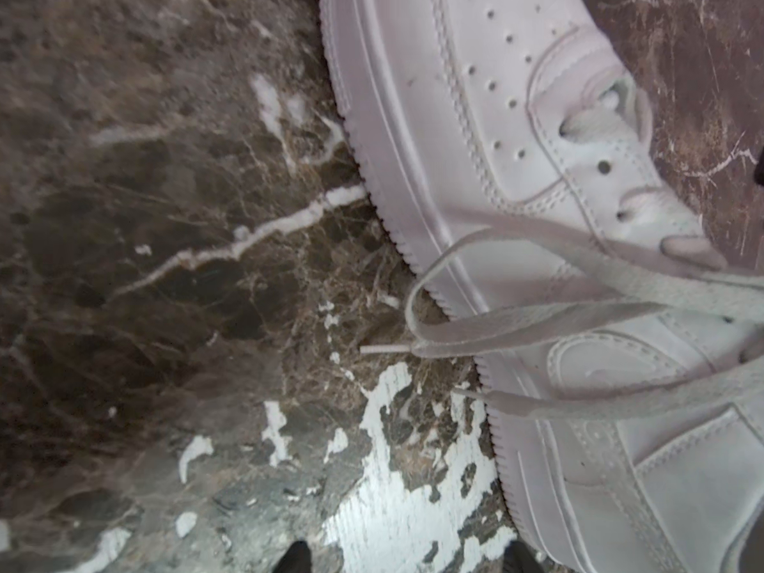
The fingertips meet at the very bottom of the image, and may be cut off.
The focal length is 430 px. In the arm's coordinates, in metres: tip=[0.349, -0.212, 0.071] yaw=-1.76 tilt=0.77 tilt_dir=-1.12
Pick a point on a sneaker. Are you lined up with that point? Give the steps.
Sneaker: pixel (653, 404)
Spot straight below the gripper: (283, 478)
Error right in the picture ~ 0.077 m
Error up in the picture ~ 0.026 m
Picture right, in the arm's axes = (cos(yaw), sin(yaw)) = (cos(-1.76), sin(-1.76)) = (-0.188, -0.982)
Picture up, in the arm's axes = (-sin(yaw), cos(yaw)) = (0.982, -0.188)
Move = error right * picture right + error up * picture up = 0.077 * (-0.188, -0.982) + 0.026 * (0.982, -0.188) = (0.011, -0.081) m
Target = tip + move = (0.349, -0.212) + (0.011, -0.081) = (0.360, -0.293) m
Distance to move = sqrt(0.011**2 + (-0.081)**2) = 0.082 m
Lined up (within 0.02 m)? 0.082 >= 0.02, so no
